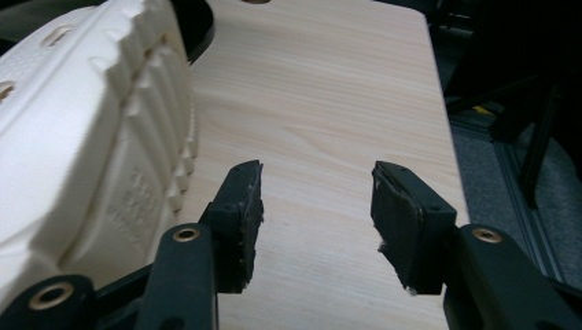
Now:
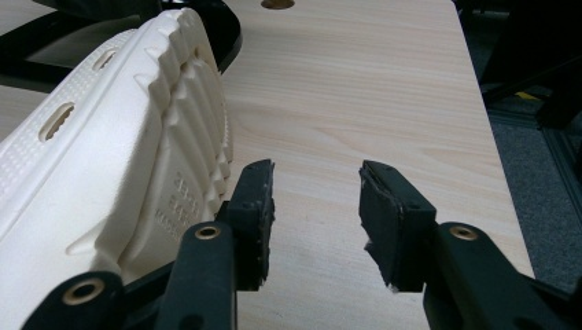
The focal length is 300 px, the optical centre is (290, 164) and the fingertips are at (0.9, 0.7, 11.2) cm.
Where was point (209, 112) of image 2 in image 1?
[174, 104]
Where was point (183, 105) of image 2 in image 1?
[145, 94]
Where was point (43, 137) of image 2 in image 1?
out of view
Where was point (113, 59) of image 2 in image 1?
[65, 38]
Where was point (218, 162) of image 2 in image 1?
[182, 157]
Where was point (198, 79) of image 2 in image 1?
[164, 68]
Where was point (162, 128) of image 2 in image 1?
[120, 118]
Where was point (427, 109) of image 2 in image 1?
[394, 116]
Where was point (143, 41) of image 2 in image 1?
[102, 22]
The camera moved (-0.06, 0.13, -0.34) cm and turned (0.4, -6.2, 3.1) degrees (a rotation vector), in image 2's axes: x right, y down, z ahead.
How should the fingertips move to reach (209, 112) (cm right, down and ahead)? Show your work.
Match in image 1: (174, 104)
Lens distortion: small
Corrected for the turn = (174, 104) rotated by (-0.4, 6.2, -3.1) degrees = (207, 114)
Shift in x = 207 - 209 = -2 px, too small to triangulate
Depth by eye ~ 17.6 cm
Right of the camera = (x - centre x) * depth / focal length = (209 - 290) * 17.6 / 300 = -4.8 cm
Down from the camera = (y - centre y) * depth / focal length = (112 - 164) * 17.6 / 300 = -3.1 cm
From the fingertips = (right, down, depth) - fingertips = (-4.8, -3.1, 17.6) - (0.9, 0.7, 11.2) = (-5.7, -3.8, 6.4) cm
Between the fingers? no
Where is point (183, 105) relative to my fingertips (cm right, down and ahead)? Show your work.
Match in image 1: (145, 94)
Lens distortion: small
Corrected for the turn = (145, 94) rotated by (-0.4, 6.2, -3.1) degrees = (180, 106)
Shift in x = 180 - 183 = -3 px, too small to triangulate
Depth by eye ~ 14.1 cm
Right of the camera = (x - centre x) * depth / focal length = (183 - 290) * 14.1 / 300 = -5.0 cm
Down from the camera = (y - centre y) * depth / focal length = (105 - 164) * 14.1 / 300 = -2.8 cm
From the fingertips = (right, down, depth) - fingertips = (-5.0, -2.8, 14.1) - (0.9, 0.7, 11.2) = (-5.9, -3.5, 2.9) cm
Between the fingers? no
